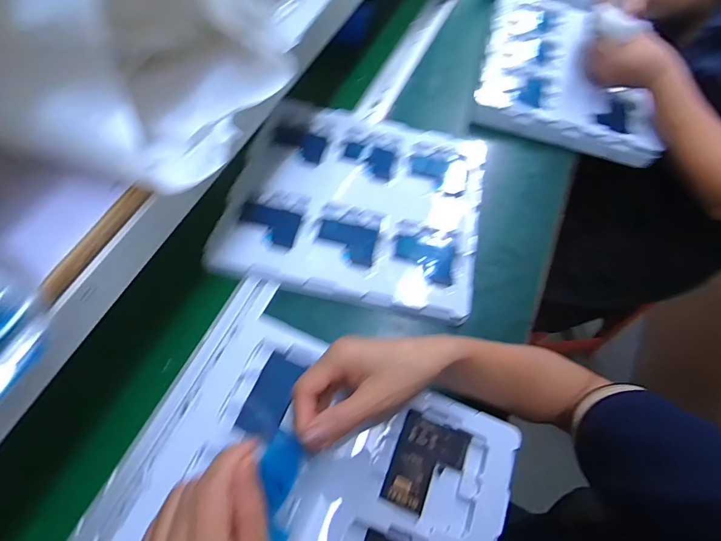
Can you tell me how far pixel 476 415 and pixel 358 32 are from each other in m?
0.60

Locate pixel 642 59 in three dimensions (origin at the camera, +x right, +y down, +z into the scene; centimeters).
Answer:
(40.3, -30.1, 56.9)

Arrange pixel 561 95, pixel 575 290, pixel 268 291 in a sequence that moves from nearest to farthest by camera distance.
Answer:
pixel 268 291
pixel 561 95
pixel 575 290

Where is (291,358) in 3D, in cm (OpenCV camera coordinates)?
(-6.7, 8.5, 38.7)

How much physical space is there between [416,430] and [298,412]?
4.88 inches

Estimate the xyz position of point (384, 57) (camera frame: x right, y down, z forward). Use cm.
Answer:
(4.1, -36.3, 68.0)

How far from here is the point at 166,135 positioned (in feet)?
0.84

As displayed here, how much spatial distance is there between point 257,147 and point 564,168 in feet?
1.47

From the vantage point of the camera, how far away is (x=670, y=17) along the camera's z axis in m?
0.71

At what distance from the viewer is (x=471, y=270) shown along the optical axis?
1.639ft

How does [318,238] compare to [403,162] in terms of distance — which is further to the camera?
[403,162]

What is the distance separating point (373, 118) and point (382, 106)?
2.9 cm

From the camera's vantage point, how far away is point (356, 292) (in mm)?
476

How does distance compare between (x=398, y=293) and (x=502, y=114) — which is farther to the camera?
(x=502, y=114)

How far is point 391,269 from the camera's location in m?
0.49

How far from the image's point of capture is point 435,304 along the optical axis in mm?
471

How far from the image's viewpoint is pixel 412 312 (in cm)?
47.2

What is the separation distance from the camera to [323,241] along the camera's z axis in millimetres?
502

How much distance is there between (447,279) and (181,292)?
34.5 cm

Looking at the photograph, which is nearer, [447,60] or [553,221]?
[553,221]

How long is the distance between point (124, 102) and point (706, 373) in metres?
1.05

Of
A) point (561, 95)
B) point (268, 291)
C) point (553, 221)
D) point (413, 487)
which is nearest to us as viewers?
point (413, 487)

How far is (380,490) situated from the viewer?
33.8 cm
